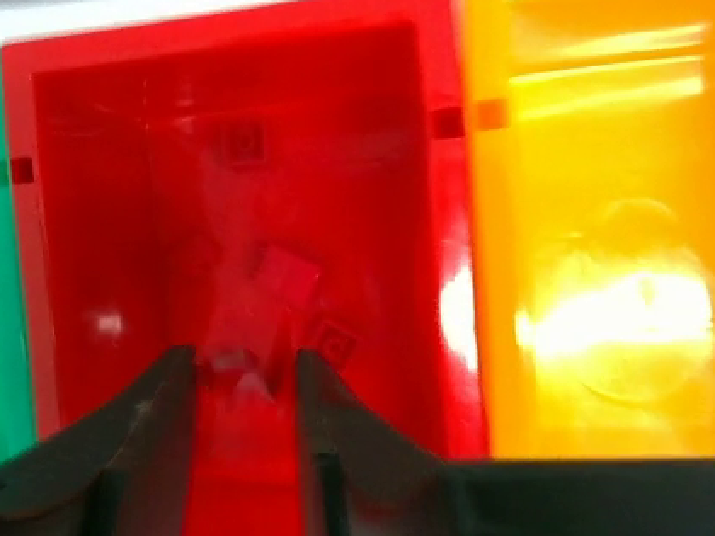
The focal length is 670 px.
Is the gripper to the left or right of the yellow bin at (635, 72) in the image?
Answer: Left
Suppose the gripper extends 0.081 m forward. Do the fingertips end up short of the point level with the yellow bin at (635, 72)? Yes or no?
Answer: Yes
